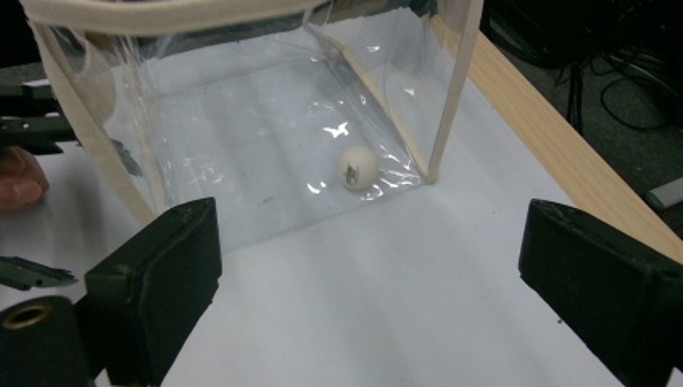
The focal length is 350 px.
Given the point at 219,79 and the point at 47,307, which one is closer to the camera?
the point at 47,307

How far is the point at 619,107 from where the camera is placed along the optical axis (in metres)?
1.327

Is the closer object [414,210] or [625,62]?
[414,210]

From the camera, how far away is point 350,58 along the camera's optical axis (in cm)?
42.6

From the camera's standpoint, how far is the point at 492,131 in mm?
390

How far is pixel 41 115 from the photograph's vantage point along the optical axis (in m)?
0.233

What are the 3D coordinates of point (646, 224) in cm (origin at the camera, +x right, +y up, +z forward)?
(32.0, -3.2, 36.2)

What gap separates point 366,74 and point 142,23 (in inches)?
12.83

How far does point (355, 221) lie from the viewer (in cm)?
31.9

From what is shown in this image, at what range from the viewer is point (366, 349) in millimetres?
264

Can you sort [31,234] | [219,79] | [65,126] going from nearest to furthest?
[65,126] < [31,234] < [219,79]

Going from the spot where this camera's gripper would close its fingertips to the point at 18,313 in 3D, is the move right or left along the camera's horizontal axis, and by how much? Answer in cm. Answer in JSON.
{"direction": "left", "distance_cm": 5.8}

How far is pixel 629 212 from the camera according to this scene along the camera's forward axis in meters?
0.369

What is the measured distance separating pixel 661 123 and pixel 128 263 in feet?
5.795

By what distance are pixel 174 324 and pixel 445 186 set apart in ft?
1.021

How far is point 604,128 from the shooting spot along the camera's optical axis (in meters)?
1.272

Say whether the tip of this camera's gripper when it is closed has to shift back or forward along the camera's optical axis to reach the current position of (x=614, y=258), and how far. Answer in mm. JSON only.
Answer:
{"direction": "back", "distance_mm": 45}

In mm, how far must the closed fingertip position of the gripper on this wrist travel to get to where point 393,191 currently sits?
231

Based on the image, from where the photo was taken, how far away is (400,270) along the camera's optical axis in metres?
0.298

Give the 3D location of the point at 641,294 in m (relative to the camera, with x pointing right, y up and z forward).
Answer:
(0.055, -0.018, 0.063)

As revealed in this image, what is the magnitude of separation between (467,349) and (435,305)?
1.54 inches

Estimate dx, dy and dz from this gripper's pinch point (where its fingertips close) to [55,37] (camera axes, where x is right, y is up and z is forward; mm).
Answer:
(-117, 68, 20)

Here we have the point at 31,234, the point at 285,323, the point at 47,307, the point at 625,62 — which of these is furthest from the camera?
the point at 625,62

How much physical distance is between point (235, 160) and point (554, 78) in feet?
4.890

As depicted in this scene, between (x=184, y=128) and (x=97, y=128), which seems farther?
(x=184, y=128)

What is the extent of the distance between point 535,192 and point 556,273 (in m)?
0.305

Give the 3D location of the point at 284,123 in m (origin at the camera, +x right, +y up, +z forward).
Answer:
(-0.059, 0.075, 0.372)
